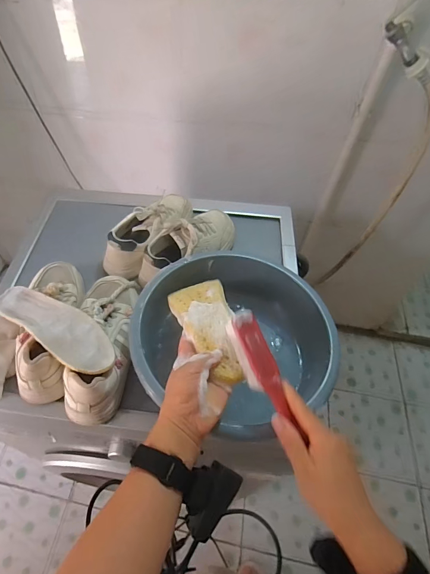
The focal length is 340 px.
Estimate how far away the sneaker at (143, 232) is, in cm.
69.0
